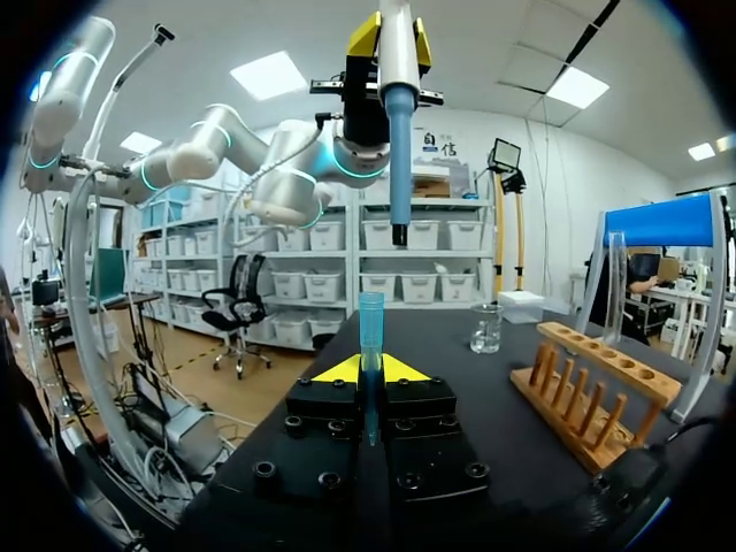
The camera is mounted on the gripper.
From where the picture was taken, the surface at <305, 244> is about 7 feet away.
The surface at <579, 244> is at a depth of 7 feet.
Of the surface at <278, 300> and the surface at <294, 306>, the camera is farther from the surface at <294, 306>.
